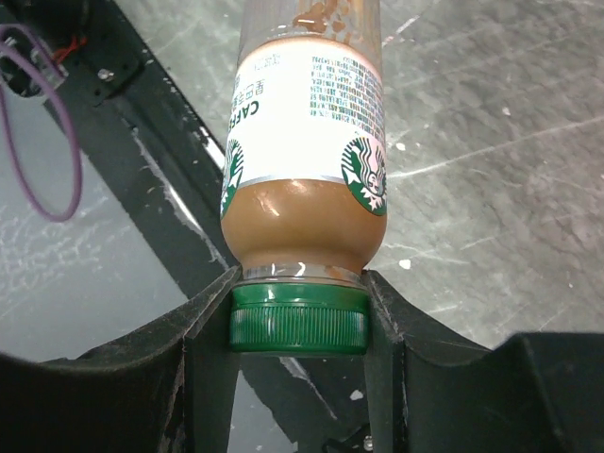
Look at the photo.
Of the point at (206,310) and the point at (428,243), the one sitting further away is the point at (428,243).
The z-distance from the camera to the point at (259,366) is 397 mm.
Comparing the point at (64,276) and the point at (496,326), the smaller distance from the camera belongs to the point at (496,326).
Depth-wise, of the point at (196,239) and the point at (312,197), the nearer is the point at (312,197).
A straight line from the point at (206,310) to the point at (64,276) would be 415 mm long.
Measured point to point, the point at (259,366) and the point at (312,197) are 326 mm apart.
